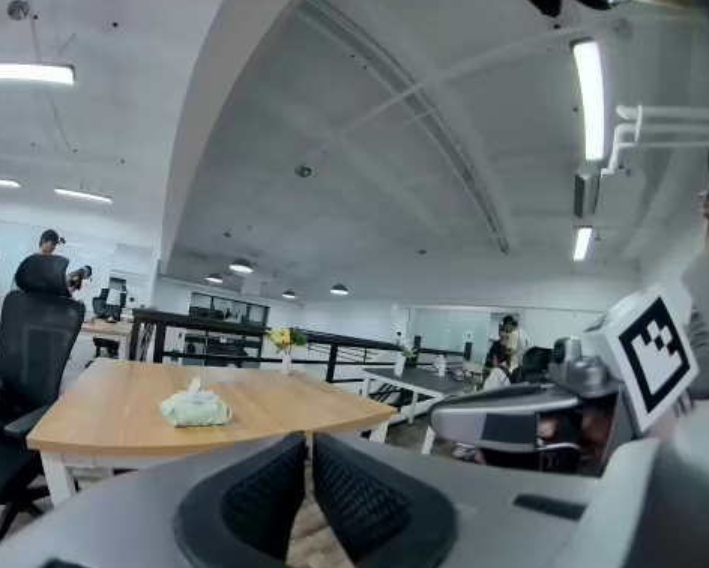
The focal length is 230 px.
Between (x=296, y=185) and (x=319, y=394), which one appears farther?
(x=296, y=185)

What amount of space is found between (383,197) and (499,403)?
436.8cm

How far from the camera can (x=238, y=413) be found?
0.554 m

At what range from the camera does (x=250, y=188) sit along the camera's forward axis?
3.824 meters

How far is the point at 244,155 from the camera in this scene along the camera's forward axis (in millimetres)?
3051

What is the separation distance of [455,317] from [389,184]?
3.947 meters

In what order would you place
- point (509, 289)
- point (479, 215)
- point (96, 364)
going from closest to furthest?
point (96, 364)
point (479, 215)
point (509, 289)

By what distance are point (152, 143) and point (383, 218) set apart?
4.483m

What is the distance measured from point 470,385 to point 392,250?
174.60 inches

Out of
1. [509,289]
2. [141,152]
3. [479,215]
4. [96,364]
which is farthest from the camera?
[509,289]

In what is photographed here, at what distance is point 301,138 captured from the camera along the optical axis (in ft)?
9.409

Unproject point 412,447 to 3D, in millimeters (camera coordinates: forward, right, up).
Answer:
(2185, 733, -1793)

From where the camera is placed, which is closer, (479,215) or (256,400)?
(256,400)

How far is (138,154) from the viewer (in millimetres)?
2698

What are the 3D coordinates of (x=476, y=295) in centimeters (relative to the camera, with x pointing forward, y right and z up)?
(548.4, 301.9, -20.8)

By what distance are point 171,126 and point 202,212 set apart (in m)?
2.116

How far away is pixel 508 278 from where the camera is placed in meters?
5.408

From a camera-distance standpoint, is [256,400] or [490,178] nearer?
[256,400]

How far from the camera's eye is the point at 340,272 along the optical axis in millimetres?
6740

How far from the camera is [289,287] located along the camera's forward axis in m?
6.174

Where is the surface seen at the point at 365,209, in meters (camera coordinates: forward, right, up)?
(4.539, 0.244, 1.471)

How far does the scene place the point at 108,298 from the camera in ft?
5.309

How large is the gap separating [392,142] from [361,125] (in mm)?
485
